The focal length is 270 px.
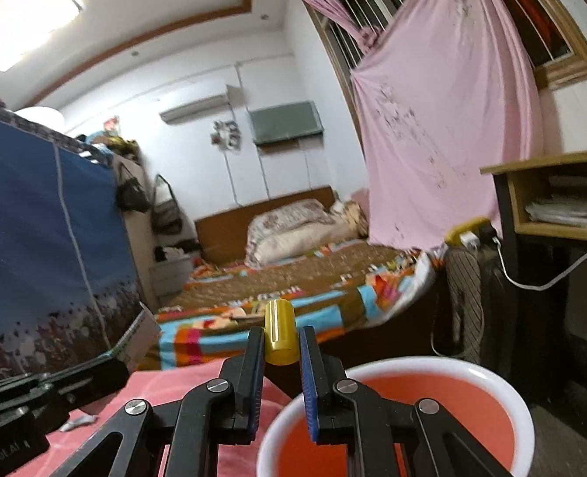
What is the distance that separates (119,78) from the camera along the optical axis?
2465mm

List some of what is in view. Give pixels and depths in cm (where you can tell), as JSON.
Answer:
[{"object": "cap", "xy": [279, 331], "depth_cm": 11.2}, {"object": "bed", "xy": [280, 292]}, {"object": "red bin", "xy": [512, 414]}]

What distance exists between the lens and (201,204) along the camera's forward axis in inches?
105.00

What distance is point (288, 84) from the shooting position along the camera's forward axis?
2.746m

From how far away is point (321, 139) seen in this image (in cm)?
279.9

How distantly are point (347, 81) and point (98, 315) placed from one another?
229.0cm

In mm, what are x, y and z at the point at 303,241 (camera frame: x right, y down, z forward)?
(79, 27, 2123)

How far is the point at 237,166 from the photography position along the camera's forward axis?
8.871 feet

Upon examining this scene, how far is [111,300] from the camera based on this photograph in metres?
1.329

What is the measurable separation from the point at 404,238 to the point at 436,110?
2.466 feet

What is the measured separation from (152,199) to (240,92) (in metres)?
1.514

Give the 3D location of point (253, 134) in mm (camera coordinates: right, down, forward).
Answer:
(-405, -1094, 2649)

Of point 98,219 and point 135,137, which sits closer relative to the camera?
point 98,219

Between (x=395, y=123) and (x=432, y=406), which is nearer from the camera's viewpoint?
(x=432, y=406)

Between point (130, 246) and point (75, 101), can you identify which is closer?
point (130, 246)

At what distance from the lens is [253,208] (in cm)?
264.3

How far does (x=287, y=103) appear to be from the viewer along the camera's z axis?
8.977 ft

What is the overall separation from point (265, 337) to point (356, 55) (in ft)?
6.725
